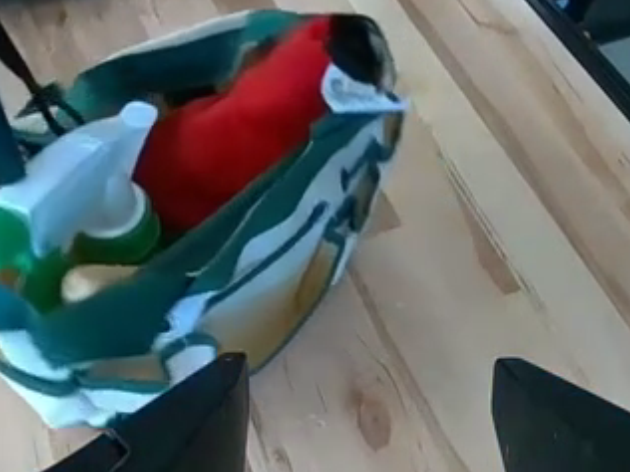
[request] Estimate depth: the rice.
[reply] rice not visible
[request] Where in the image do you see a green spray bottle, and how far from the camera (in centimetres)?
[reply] x=84, y=200, 20.3 centimeters
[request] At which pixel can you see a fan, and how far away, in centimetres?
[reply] fan not found
